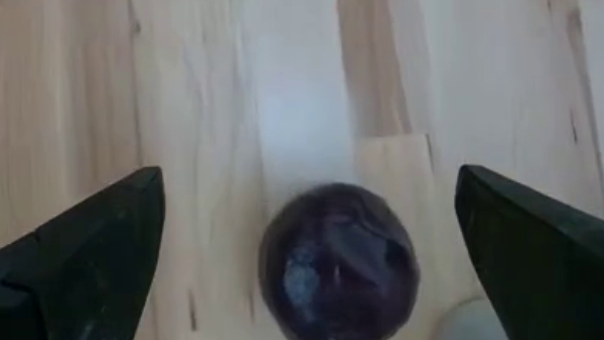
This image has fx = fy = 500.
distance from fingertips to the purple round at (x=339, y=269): 83 mm
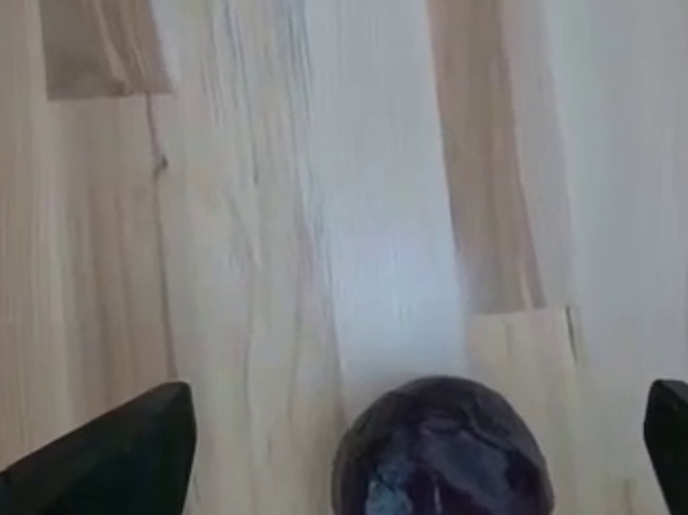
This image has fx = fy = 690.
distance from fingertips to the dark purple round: 76 mm
